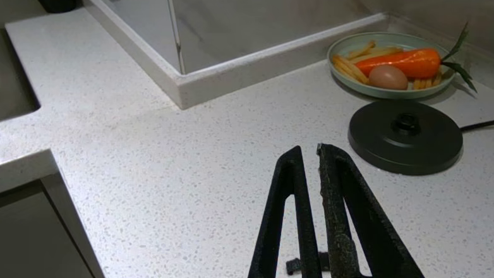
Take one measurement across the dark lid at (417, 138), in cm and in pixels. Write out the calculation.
Actual span ~ 13.9 cm
Edges: (349, 128), (462, 146)
Apparent span = sqrt((462 - 349)**2 + (146 - 128)**2) = 114 px
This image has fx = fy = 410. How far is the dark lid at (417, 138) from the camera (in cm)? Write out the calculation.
Distance = focal length * actual span / apparent span = 410 * 13.9 / 114 = 50.0 cm
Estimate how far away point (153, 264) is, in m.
0.389
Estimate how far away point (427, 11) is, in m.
0.692
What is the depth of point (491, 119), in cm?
56.2
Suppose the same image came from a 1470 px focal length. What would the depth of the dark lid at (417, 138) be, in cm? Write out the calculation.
Distance = focal length * actual span / apparent span = 1470 * 13.9 / 114 = 179.2 cm
